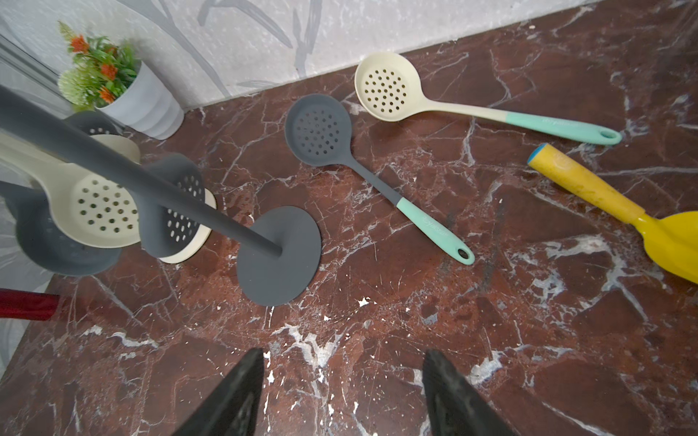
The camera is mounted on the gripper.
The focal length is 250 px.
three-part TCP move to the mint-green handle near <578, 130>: 26.4 cm to the right; 4.8 cm up; 22.7 cm forward.
